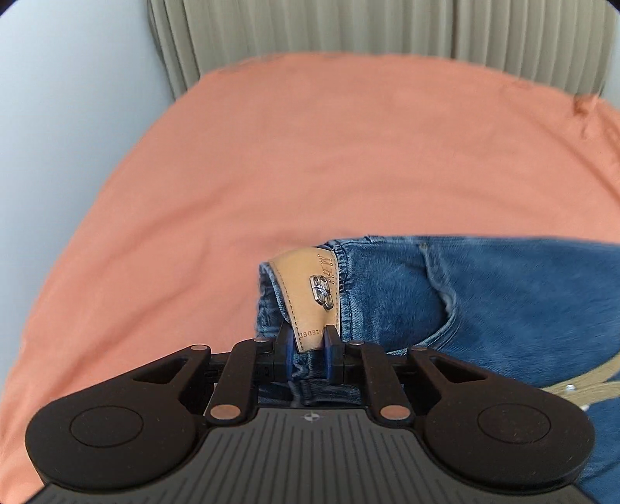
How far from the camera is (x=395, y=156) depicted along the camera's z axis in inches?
11.39

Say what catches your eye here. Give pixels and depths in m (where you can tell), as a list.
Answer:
- beige drawstring (582, 382)
- pale wall (58, 116)
- orange sheet (310, 155): 0.293 m

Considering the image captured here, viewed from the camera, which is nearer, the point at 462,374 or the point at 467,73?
the point at 462,374

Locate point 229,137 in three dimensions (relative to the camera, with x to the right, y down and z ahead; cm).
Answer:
(-9.9, -14.9, 32.4)

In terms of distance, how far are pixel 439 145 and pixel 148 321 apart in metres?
0.346

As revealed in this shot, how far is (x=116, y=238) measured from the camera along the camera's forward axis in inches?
8.83

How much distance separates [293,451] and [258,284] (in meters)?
0.155

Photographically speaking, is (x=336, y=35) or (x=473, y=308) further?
(x=336, y=35)

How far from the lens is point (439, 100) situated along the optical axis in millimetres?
397

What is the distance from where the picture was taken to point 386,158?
0.943 ft

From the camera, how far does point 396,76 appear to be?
472mm

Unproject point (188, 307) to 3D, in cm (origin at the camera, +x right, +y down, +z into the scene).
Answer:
(-8.5, 3.4, 18.8)

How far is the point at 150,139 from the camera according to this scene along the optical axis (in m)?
0.343

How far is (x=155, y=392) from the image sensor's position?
6.2 cm

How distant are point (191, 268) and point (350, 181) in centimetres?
16.1

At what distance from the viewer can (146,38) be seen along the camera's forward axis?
791mm

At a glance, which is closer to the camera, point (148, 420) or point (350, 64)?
point (148, 420)

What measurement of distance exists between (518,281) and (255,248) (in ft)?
0.672
